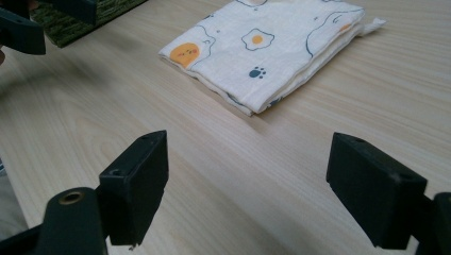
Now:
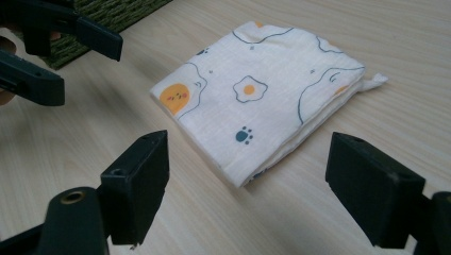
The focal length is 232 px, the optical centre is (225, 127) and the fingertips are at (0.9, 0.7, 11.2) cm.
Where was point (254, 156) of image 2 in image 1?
[270, 85]
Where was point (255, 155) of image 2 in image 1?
[271, 84]
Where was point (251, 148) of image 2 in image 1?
[266, 80]
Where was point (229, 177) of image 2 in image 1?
[247, 104]
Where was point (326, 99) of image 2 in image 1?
[332, 35]
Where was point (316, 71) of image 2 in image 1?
[319, 17]
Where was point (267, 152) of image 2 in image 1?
[281, 80]
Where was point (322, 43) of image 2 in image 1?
out of view
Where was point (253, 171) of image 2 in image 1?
[270, 96]
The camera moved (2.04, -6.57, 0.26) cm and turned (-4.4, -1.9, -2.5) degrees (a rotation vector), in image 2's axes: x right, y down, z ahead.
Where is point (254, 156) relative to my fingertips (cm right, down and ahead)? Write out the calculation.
Match in image 1: (270, 85)
Lens distortion: small
Corrected for the turn = (270, 85) rotated by (4.4, 1.9, 2.5) degrees = (281, 68)
Disparity in y = 68 - 156 = -88 px
Pixels from centre = 68 - 127 = -59 px
Depth = (focal length · move down - pixels from centre · move ahead) / disparity = (232 · (-6.57) - (-59) · 0.26) / (-88) = (-1524.24 - (-15.34)) / (-88) = -1508.9 / (-88) = 17.1 cm
Right of the camera = (x - centre x) · depth / focal length = (254 - 225) · 17.1 / 232 = 2.1 cm
Down from the camera = (y - centre y) · depth / focal length = (156 - 127) · 17.1 / 232 = 2.1 cm
Offset = (right, down, depth) - fingertips = (2.1, 2.1, 17.1) - (0.9, 0.7, 11.2) = (1.2, 1.4, 5.9) cm
Would closing now pinch that exact spot? no
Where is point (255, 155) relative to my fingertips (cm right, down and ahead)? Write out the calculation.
Match in image 1: (271, 84)
Lens distortion: small
Corrected for the turn = (271, 84) rotated by (4.4, 1.9, 2.5) degrees = (282, 67)
Disparity in y = 67 - 155 = -88 px
Pixels from centre = 67 - 127 = -60 px
Depth = (focal length · move down - pixels from centre · move ahead) / disparity = (232 · (-6.57) - (-60) · 0.26) / (-88) = (-1524.24 - (-15.6)) / (-88) = -1508.64 / (-88) = 17.1 cm
Right of the camera = (x - centre x) · depth / focal length = (255 - 225) · 17.1 / 232 = 2.2 cm
Down from the camera = (y - centre y) · depth / focal length = (155 - 127) · 17.1 / 232 = 2.1 cm
Offset = (right, down, depth) - fingertips = (2.2, 2.1, 17.1) - (0.9, 0.7, 11.2) = (1.3, 1.4, 5.9) cm
Would closing now pinch that exact spot? no
